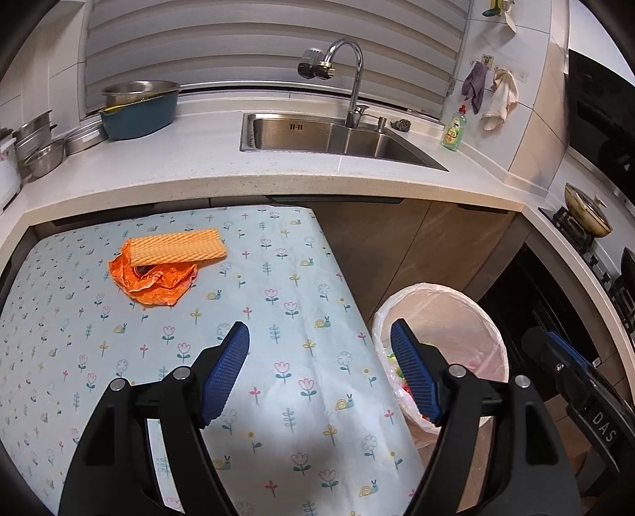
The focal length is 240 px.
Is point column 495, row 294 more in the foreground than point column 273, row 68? no
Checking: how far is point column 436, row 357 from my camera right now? 83 mm
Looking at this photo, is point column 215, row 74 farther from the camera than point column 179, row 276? yes
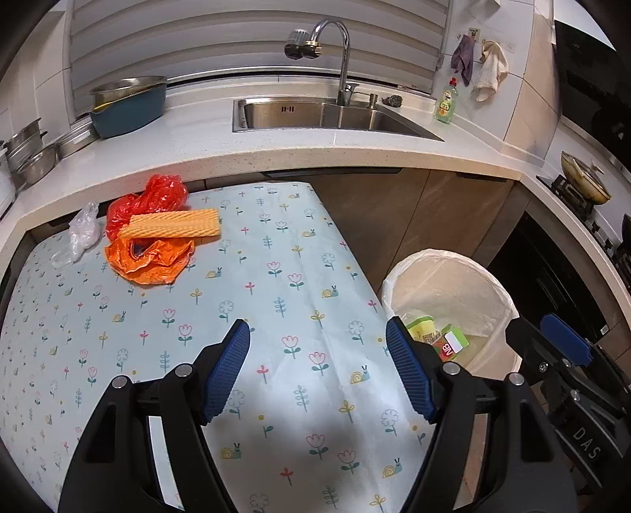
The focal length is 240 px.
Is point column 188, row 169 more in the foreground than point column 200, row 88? yes
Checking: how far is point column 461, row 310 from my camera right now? 399 mm
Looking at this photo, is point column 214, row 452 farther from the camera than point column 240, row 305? no
